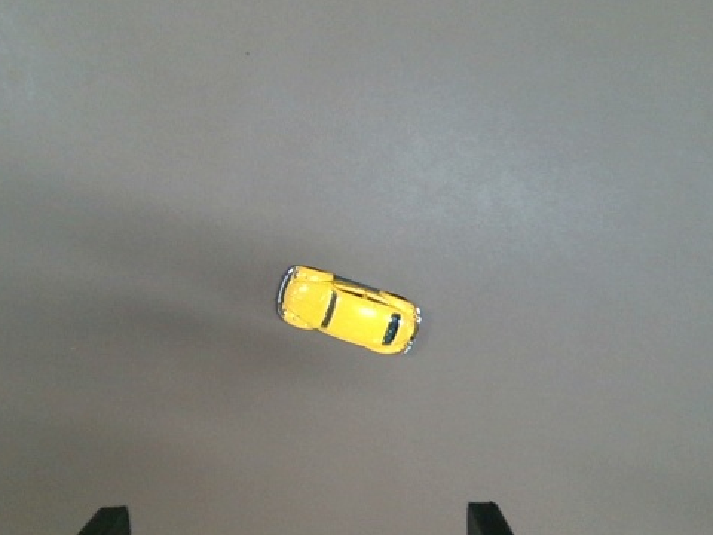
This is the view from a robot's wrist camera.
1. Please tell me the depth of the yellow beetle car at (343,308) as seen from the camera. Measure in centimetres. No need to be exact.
It's about 43 cm away.
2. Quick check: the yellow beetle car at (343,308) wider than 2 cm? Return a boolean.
true
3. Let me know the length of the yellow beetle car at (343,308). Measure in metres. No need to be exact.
It measures roughly 0.11 m.
